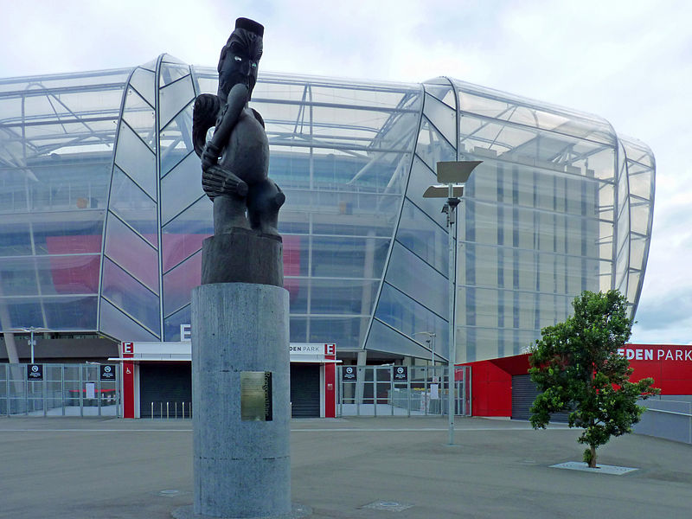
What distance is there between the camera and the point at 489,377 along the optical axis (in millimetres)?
35875

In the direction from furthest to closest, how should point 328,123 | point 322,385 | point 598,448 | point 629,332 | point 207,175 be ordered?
point 328,123
point 322,385
point 598,448
point 629,332
point 207,175

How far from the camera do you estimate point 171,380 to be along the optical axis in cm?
3519

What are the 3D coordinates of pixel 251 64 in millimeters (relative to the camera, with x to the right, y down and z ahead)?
(-1393, -2868, 10609)

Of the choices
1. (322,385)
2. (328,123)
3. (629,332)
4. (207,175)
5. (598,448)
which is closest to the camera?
(207,175)

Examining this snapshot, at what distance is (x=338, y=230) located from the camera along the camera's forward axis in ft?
138

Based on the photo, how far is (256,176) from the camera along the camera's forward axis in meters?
10.4

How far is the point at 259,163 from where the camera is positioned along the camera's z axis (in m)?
10.5

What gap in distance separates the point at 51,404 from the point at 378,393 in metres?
18.2

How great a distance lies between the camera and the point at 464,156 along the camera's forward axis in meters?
43.0

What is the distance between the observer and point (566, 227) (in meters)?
46.3

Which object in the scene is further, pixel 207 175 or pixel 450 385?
pixel 450 385

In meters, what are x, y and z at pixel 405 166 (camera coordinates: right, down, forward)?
(3.48, -5.45, 42.31)

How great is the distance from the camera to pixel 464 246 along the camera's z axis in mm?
43469

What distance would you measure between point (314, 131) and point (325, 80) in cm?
343

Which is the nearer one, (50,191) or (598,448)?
(598,448)

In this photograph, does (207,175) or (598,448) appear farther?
(598,448)

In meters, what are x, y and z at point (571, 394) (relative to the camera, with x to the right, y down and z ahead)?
(4.72, 2.84, 15.12)

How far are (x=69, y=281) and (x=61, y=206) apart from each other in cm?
426

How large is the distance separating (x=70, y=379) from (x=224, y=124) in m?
38.2

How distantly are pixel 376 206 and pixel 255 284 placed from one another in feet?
108

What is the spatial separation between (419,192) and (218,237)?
109 feet

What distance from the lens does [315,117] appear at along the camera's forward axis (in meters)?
42.2
